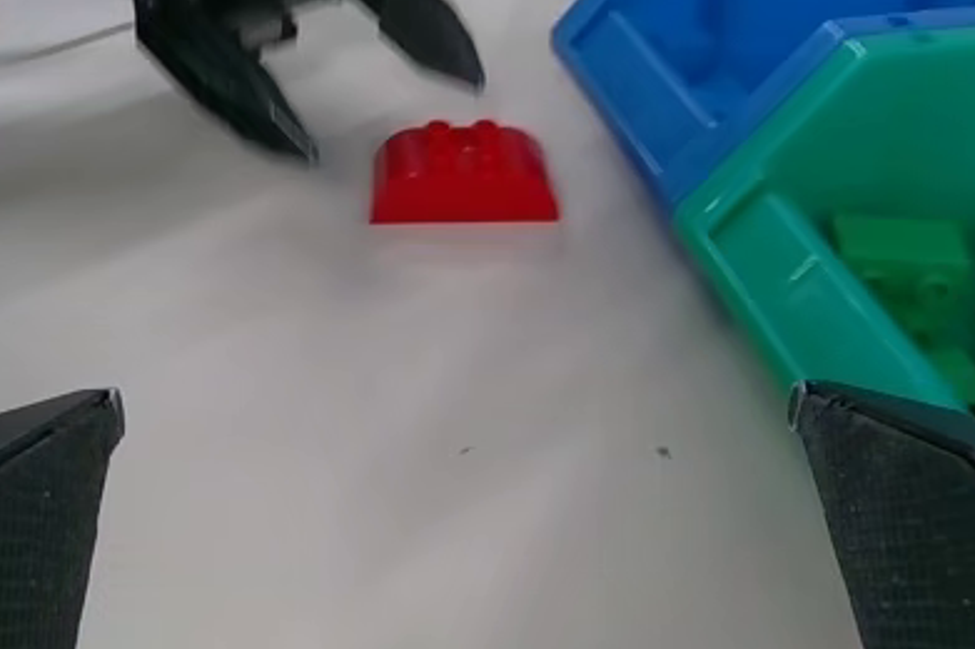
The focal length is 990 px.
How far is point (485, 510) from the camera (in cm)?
25.0
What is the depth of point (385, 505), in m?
0.25
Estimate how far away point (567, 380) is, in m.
0.28
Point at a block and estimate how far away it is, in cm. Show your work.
Pixel: (465, 170)
Endpoints: (372, 172), (547, 172)
Apparent size = 547 - 372 = 175 px
Actual size: about 5.8 cm
Distance from the camera = focal length * actual size / apparent size = 990 * 5.8 / 175 = 32.8 cm
